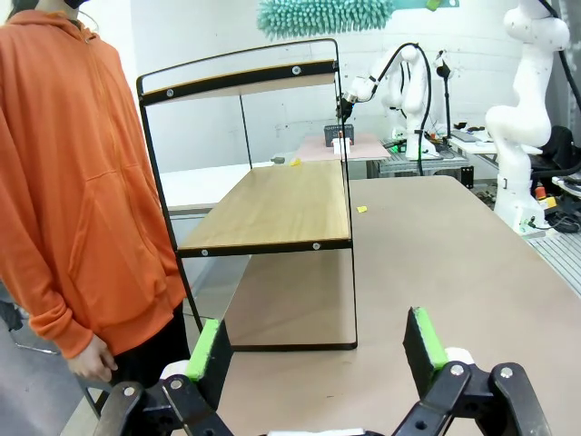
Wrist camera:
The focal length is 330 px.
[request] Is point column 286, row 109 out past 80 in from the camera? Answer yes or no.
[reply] Yes.
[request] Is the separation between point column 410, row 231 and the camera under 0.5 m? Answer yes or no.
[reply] No.
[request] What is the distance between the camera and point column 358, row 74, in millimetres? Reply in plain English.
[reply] Point column 358, row 74 is at a depth of 3151 mm.
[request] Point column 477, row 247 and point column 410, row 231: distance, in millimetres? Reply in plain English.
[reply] The real-world distance between point column 477, row 247 and point column 410, row 231 is approximately 157 mm.
